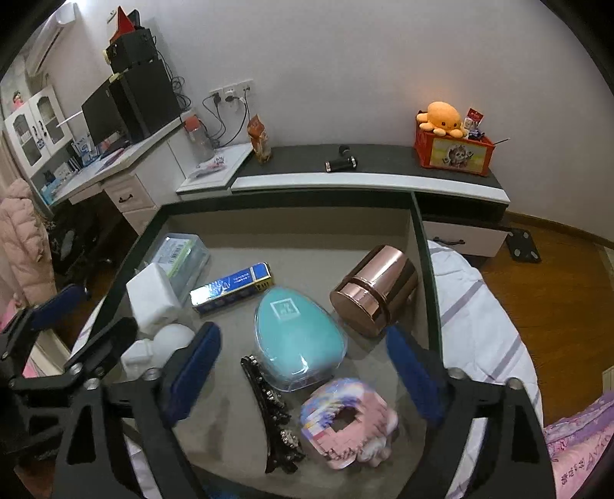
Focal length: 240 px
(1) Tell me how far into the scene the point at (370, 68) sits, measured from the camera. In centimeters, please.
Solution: From the viewpoint of this photo, the point at (370, 68) is 71.7 cm away.
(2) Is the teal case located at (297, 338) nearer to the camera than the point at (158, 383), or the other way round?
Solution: In the comparison between the point at (158, 383) and the teal case located at (297, 338), the closer to the camera is the point at (158, 383).
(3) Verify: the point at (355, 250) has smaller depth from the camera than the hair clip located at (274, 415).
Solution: Nope.
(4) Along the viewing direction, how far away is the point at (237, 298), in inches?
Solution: The point at (237, 298) is at a depth of 8.2 in.
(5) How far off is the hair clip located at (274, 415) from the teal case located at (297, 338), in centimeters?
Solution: The actual distance between the teal case located at (297, 338) and the hair clip located at (274, 415) is close to 6.0 cm.
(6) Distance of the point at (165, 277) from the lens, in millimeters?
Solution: The point at (165, 277) is at a depth of 188 mm.
